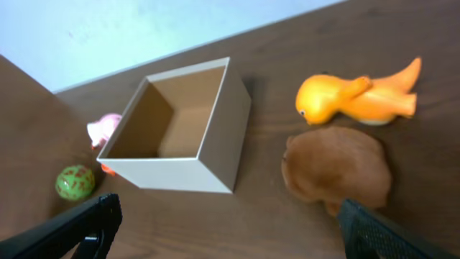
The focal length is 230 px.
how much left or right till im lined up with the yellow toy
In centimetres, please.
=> Right by 16.9 centimetres
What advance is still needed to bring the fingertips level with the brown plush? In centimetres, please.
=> Approximately 11.3 centimetres
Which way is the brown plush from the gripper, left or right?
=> Right
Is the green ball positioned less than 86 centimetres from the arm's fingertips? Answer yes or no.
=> Yes
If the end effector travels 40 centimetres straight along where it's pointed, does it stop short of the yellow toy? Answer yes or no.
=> No
